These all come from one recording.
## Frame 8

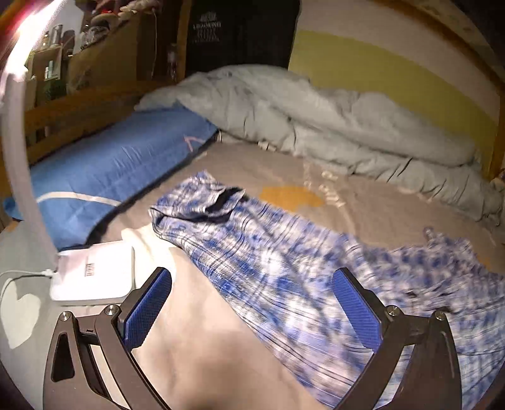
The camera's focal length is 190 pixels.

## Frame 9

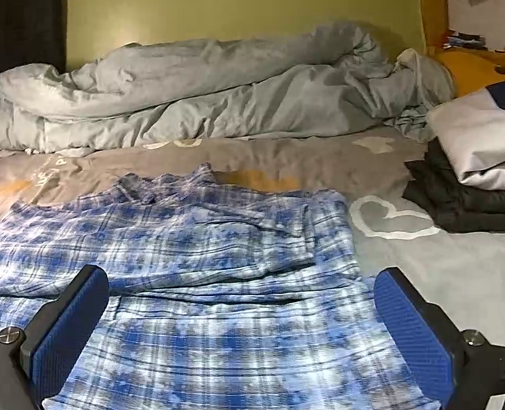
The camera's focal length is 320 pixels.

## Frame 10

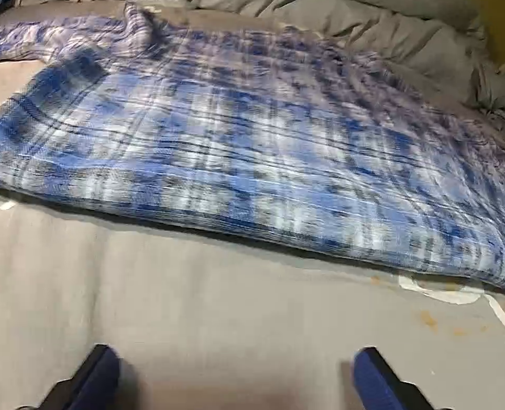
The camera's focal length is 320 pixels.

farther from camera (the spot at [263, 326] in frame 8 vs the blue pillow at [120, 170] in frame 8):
The blue pillow at [120, 170] in frame 8
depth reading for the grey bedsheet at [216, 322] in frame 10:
11 centimeters
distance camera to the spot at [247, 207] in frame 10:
14 centimeters
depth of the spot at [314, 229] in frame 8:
28 centimeters
